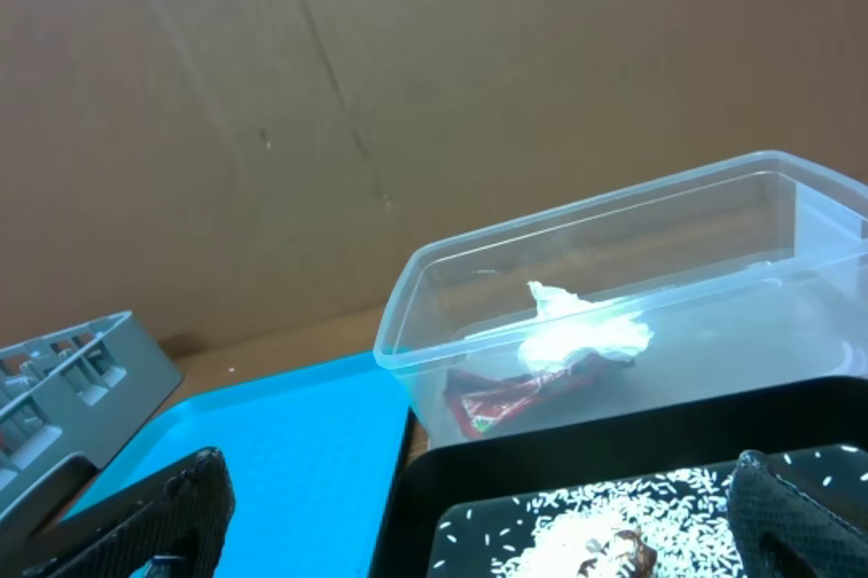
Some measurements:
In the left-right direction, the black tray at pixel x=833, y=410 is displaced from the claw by 188 mm right.
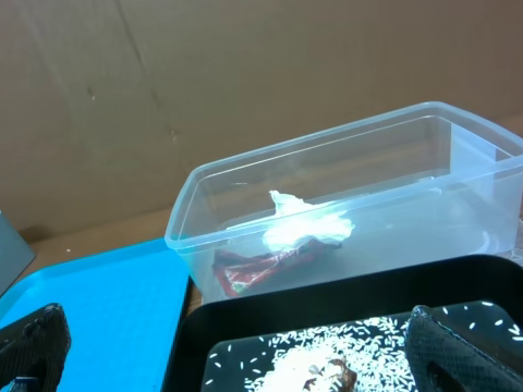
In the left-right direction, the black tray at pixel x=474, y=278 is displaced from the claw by 187 mm right.
